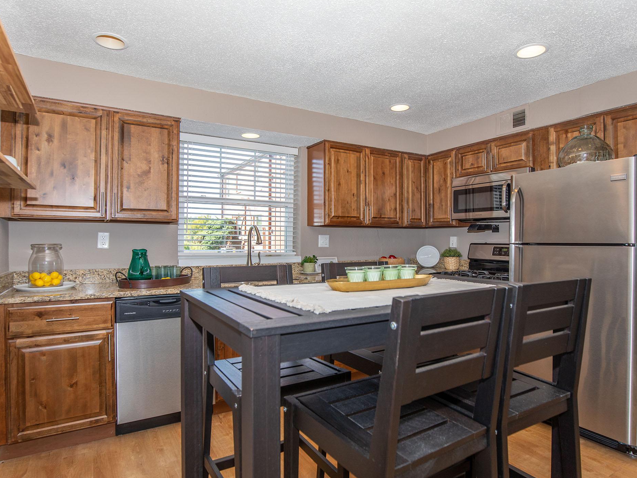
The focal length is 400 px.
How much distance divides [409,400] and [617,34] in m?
2.51

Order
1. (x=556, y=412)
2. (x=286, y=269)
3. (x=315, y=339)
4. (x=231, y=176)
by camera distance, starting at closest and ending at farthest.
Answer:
(x=315, y=339), (x=556, y=412), (x=286, y=269), (x=231, y=176)

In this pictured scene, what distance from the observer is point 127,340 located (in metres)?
2.35

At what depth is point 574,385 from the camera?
1449mm

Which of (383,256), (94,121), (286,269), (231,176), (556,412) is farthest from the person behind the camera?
(383,256)

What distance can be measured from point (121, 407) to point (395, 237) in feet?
10.2

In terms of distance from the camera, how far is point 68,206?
2.52 metres

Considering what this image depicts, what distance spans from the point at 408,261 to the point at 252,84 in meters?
2.57

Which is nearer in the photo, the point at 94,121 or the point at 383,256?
the point at 94,121

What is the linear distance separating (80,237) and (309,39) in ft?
6.90

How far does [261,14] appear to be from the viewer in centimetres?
207

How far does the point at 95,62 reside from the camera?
258 cm

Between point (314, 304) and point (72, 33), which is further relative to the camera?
point (72, 33)

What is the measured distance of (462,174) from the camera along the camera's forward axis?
154 inches

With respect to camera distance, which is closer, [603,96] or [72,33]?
[72,33]

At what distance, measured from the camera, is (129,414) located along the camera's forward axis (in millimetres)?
2370

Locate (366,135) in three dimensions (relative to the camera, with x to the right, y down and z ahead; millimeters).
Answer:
(461, -1010, 3948)

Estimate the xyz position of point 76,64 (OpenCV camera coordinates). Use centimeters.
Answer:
(-161, -116, 260)

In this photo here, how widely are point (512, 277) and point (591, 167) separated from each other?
0.82 metres

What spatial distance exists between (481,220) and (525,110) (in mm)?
991

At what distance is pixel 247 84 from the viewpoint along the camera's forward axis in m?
2.98

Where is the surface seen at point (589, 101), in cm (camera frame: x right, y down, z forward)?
(199, -101, 304)

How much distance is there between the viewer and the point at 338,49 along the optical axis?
2.46 meters
